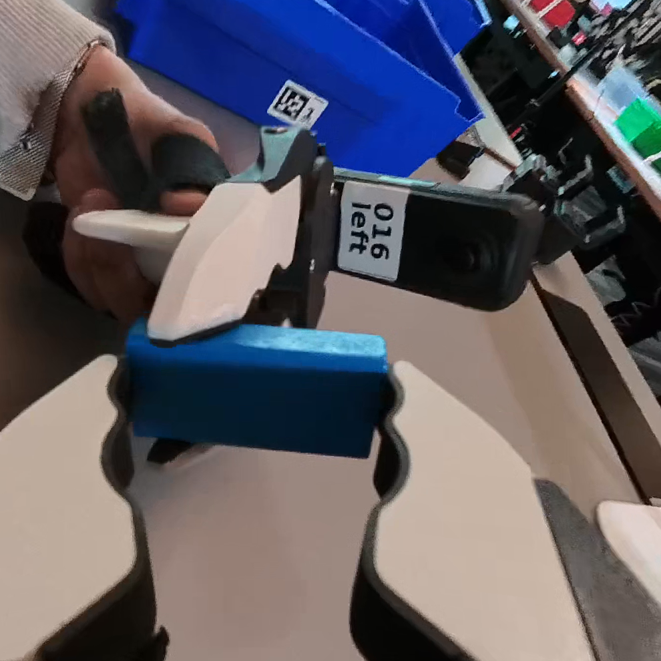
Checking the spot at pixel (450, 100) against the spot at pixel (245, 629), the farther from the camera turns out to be the spot at pixel (450, 100).
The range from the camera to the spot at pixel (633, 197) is 203.0 cm.
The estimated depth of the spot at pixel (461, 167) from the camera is 70.7 cm.
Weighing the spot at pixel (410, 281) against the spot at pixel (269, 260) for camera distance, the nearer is the spot at pixel (269, 260).
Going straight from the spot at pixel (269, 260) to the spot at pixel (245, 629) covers 15.0 cm.
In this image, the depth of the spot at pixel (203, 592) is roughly 20.3 cm.
